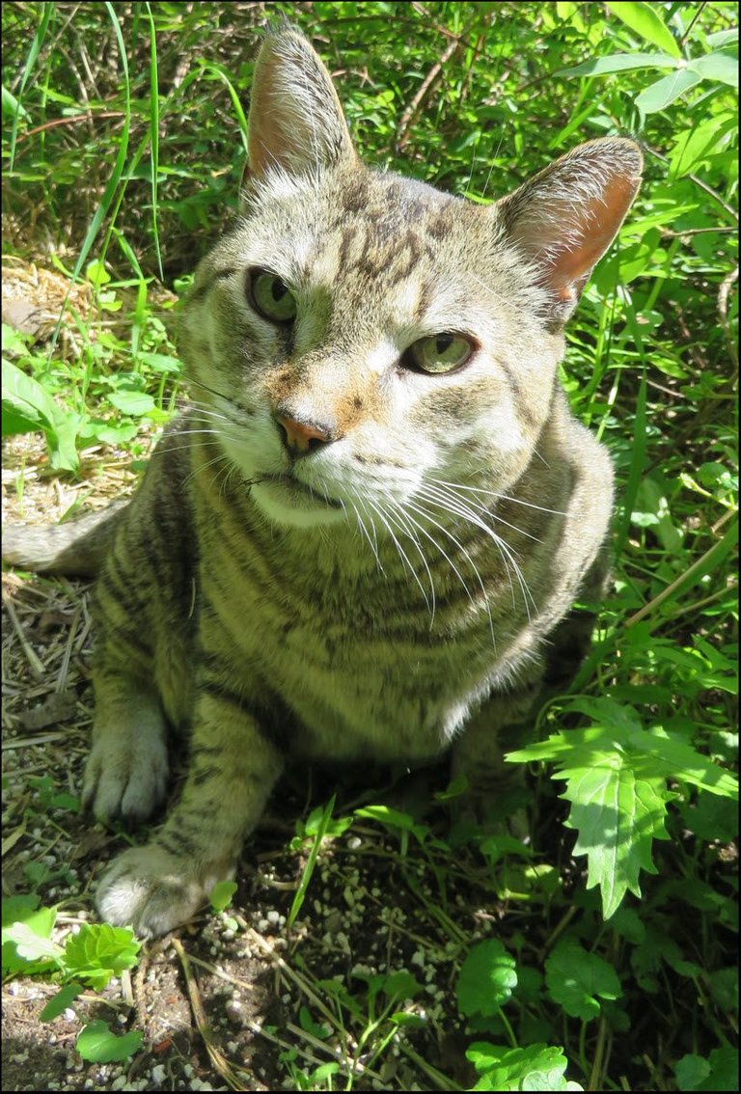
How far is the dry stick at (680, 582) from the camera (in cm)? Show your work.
Endpoints: (627, 627), (737, 529)
True size ≈ 5.0 cm
Size in pixels = sqrt((737 - 627)^2 + (627 - 529)^2) = 147 px
Focal length ≈ 1380 px
Depth = focal length * true size / size in pixels = 1380 * 5.0 / 147 = 46.9 cm
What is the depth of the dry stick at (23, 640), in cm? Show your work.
Endpoints: (2, 591), (42, 677)
True size ≈ 3.5 cm
Size in pixels = sqrt((42 - 2)^2 + (677 - 591)^2) = 95 px
Depth = focal length * true size / size in pixels = 1380 * 3.5 / 95 = 50.8 cm
